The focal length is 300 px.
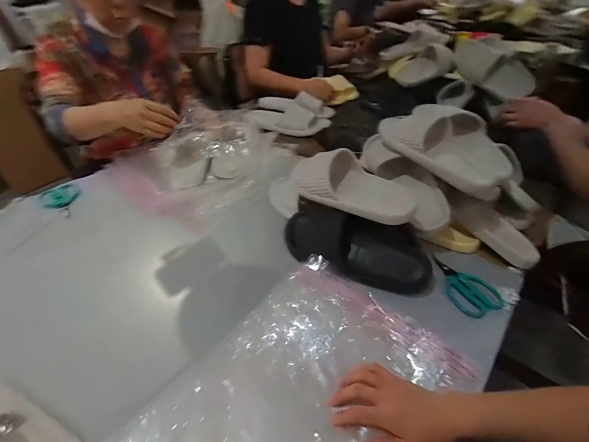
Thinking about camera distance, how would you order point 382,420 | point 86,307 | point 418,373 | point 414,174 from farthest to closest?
point 86,307 → point 414,174 → point 418,373 → point 382,420

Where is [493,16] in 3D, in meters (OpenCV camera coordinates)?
(1.236, -1.272, 1.876)

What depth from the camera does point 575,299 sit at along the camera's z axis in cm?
81.6

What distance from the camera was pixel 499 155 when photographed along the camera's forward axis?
641 mm

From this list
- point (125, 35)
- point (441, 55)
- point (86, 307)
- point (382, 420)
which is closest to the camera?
point (382, 420)

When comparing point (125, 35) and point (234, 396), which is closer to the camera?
point (234, 396)

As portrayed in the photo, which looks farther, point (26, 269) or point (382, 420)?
point (26, 269)

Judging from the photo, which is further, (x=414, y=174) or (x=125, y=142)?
(x=125, y=142)

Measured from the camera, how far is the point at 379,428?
1.220 ft

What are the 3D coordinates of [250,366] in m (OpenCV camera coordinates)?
(-0.062, 0.206, 0.425)

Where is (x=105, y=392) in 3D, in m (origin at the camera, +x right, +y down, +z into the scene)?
(-0.403, 0.367, 0.644)

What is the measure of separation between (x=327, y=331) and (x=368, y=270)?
138 millimetres

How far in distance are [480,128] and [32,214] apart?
1017 mm

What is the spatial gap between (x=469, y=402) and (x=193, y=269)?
484 mm

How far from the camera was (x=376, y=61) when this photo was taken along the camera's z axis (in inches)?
51.61

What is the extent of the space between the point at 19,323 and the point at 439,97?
1519mm

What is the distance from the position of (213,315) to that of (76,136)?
0.61m

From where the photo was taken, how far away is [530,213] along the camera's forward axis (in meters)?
0.67

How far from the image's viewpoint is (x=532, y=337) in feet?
4.14

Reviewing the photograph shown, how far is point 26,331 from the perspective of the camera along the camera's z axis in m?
0.60

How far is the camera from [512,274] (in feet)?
1.98

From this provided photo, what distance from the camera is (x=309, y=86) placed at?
46.59 inches

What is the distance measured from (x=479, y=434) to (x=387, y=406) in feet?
0.34
